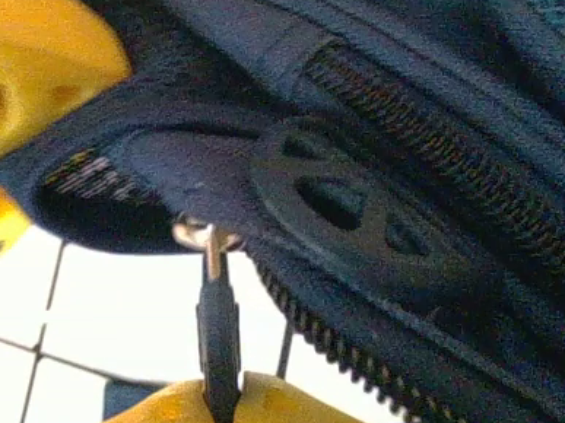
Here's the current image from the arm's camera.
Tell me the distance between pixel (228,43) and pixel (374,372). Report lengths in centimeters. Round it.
5

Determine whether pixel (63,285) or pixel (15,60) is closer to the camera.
pixel (15,60)

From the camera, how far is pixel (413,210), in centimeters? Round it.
8

